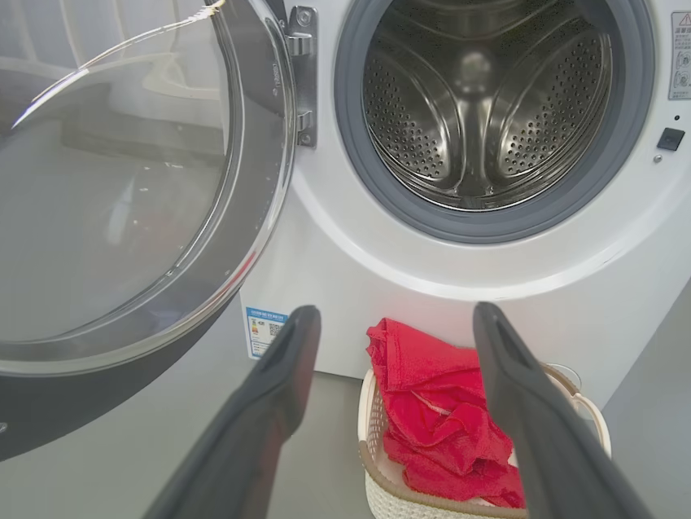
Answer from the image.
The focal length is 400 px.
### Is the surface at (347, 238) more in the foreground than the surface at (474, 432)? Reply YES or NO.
NO

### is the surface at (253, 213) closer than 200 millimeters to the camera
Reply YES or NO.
NO

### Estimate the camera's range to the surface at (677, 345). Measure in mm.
approximately 855 millimeters

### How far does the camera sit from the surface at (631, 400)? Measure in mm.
approximately 694 millimeters

